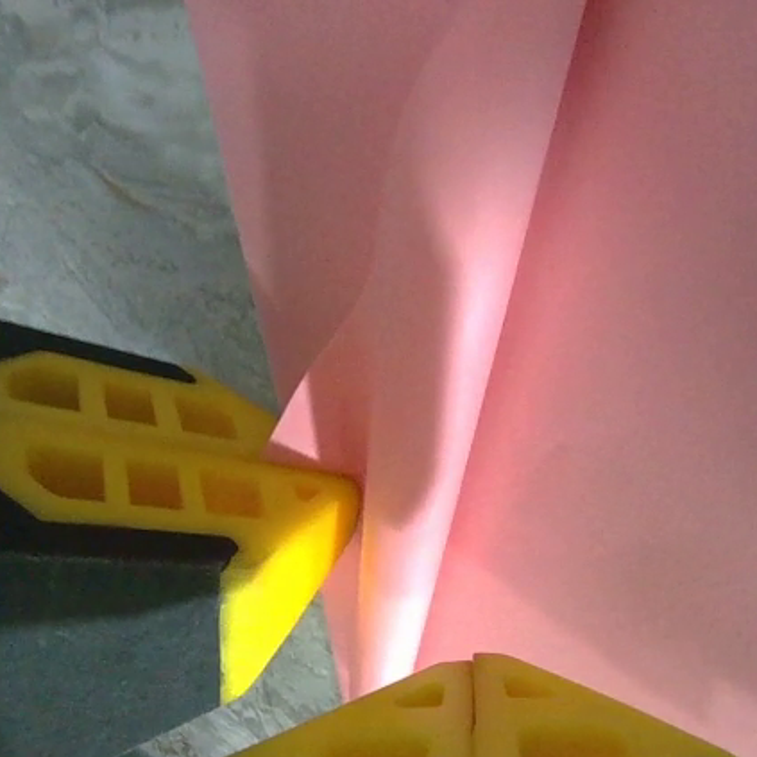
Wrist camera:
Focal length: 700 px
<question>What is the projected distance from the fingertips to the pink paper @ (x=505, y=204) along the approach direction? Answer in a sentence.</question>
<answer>The axial distance from the jaws to the pink paper @ (x=505, y=204) is 3.2cm.</answer>
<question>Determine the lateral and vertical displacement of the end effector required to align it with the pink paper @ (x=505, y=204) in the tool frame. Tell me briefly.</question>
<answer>Move 0.5cm to the right and 5.9cm up.</answer>
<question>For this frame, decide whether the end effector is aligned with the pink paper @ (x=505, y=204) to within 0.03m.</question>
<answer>no</answer>
